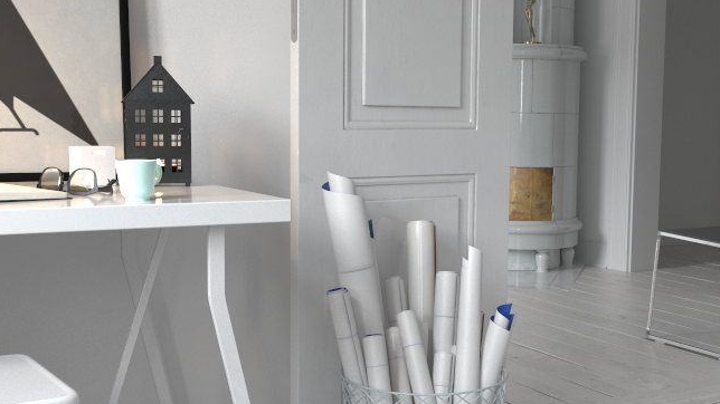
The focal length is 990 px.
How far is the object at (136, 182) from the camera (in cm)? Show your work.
Endpoints: (116, 173), (162, 173)
True span ~ 7.4 cm
Span in the image = 162 - 116 = 46 px
Depth = focal length * true span / span in the image = 990 * 7.4 / 46 = 159.3 cm
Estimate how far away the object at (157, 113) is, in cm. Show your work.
Endpoints: (163, 65), (160, 182)
True span ~ 22.8 cm
Span in the image = sqrt((163 - 160)**2 + (182 - 65)**2) = 117 px
Depth = focal length * true span / span in the image = 990 * 22.8 / 117 = 192.9 cm
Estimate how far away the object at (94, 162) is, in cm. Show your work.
Endpoints: (68, 166), (115, 166)
True span ~ 9.0 cm
Span in the image = 115 - 68 = 47 px
Depth = focal length * true span / span in the image = 990 * 9.0 / 47 = 189.6 cm
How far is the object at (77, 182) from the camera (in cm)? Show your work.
Endpoints: (39, 181), (117, 181)
True span ~ 13.4 cm
Span in the image = 117 - 39 = 78 px
Depth = focal length * true span / span in the image = 990 * 13.4 / 78 = 170.1 cm
